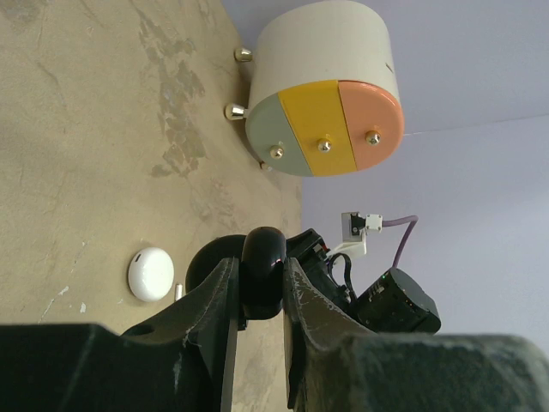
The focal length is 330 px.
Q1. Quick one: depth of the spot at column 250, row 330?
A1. 532 mm

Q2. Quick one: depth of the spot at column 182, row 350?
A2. 58 mm

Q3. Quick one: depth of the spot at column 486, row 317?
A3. 720 mm

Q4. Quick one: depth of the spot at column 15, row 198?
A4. 210 mm

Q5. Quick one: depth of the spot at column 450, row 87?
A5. 724 mm

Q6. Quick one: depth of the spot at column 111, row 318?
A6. 274 mm

